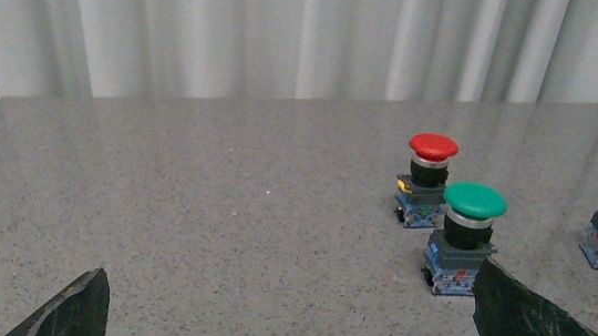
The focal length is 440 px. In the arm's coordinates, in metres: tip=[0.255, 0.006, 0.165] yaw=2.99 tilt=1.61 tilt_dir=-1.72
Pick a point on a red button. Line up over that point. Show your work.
Red button: pixel (432, 146)
Going straight down, the gripper lands: below the picture
Error right in the picture: about 0.143 m
Error up in the picture: about 0.244 m
Picture right, in the arm's axes = (cos(yaw), sin(yaw)) = (cos(2.99), sin(2.99)) = (-0.989, 0.151)
Picture up, in the arm's axes = (-sin(yaw), cos(yaw)) = (-0.151, -0.989)
Move = error right * picture right + error up * picture up = 0.143 * (-0.989, 0.151) + 0.244 * (-0.151, -0.989) = (-0.178, -0.220) m
Target = tip + move = (0.255, 0.006) + (-0.178, -0.220) = (0.077, -0.214) m
Length of the move = sqrt((-0.178)^2 + (-0.220)^2) = 0.283 m
Already lined up (within 0.02 m)? 0.283 >= 0.02, so no
